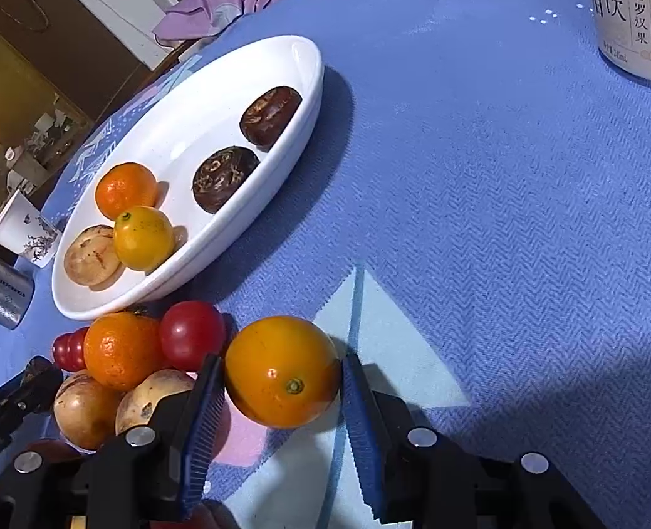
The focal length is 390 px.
How far from the camera would you say the point at 442,45 is, in cm? No need to be exact. Digits only.

21

How far from the camera would you say the point at 143,28 is, in cm? No need to be exact. Digits only.

113

What's nearer the camera in this picture, the point at 368,100 or the point at 237,142?

point at 368,100

